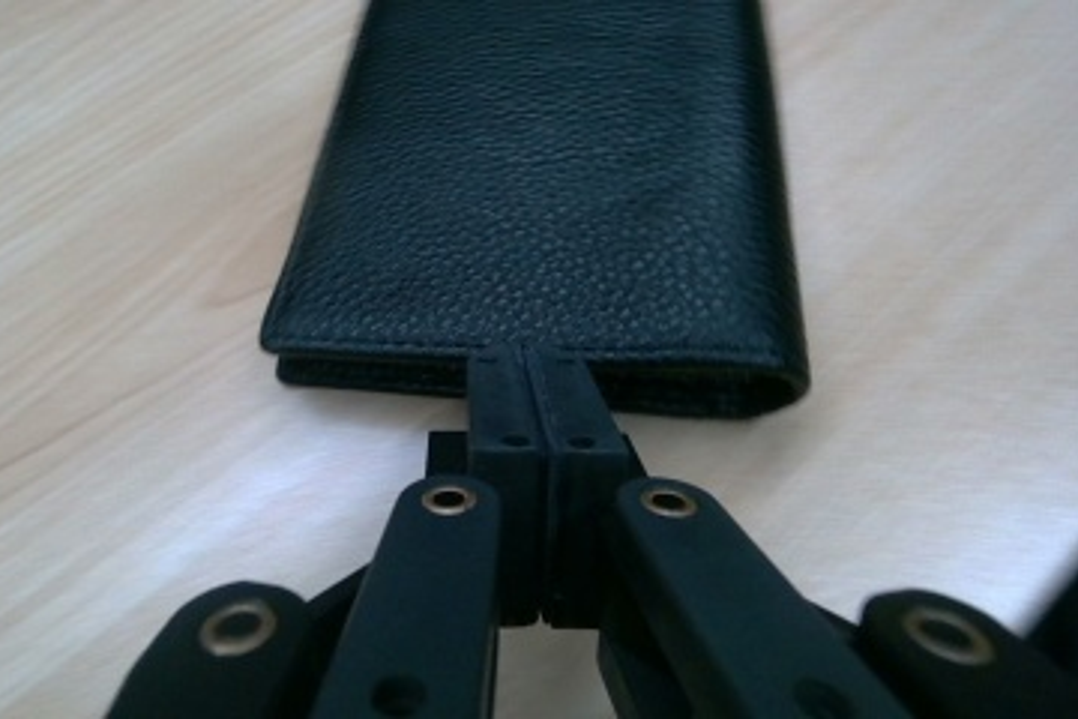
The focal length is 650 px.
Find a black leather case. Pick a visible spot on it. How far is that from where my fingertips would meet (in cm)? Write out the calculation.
Where the fingertips would meet: pixel (513, 403), depth ≈ 11.4 cm
Black leather case: pixel (543, 208), depth ≈ 11.5 cm
Forward = object depth − fingertip depth = 11.5 − 11.4 = 0.1 cm
Right of the fingertips ≈ 0.5 cm
Down from the fingertips ≈ -3.4 cm
Total distance = √(forward² + right² + down²) = √(0.1² + 0.5² + (-3.4)²) = 3.4 cm
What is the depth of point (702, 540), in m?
0.065
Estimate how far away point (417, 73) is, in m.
0.152
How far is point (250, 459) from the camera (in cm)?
12.2
